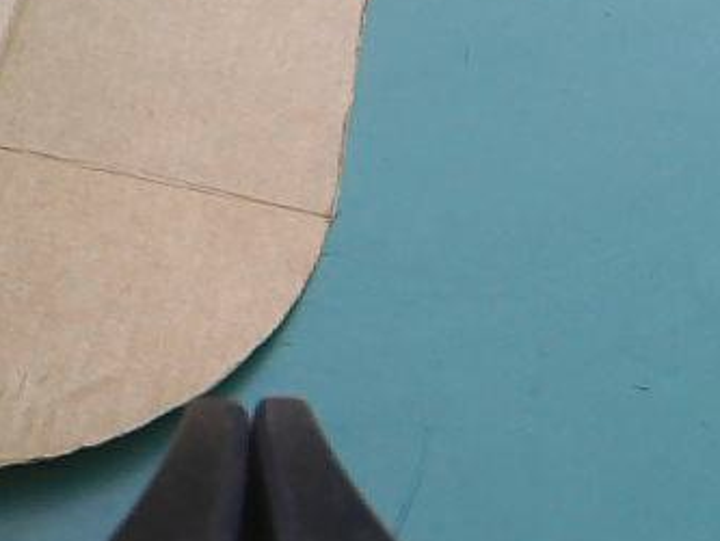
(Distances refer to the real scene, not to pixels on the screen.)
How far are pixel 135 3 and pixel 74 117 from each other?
0.044m

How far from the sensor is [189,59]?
29.6 centimetres

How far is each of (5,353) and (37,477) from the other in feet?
0.099

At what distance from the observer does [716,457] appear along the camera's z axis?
0.918ft

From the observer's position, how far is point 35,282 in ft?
0.840

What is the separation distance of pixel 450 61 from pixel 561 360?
0.309ft

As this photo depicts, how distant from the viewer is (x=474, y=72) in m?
0.317

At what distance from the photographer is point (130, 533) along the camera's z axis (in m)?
0.089

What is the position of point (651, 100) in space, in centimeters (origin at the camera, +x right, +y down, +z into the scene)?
(8.6, -5.1, 32.7)

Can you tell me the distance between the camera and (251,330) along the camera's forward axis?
265 millimetres

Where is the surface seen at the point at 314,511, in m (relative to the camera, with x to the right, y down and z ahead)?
(-0.004, 0.021, 0.094)

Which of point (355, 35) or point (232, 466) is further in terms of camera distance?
point (355, 35)

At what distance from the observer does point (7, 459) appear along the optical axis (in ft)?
0.774

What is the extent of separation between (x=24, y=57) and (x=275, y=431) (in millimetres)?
207

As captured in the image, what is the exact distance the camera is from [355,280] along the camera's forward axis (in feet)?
0.911

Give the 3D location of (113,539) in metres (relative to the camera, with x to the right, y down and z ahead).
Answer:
(-0.020, 0.022, 0.088)

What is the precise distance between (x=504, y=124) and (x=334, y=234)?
6.5 cm

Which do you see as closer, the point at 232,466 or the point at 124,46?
the point at 232,466

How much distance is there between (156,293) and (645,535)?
0.129 meters

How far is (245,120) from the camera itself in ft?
0.956

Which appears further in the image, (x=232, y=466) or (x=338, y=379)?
(x=338, y=379)
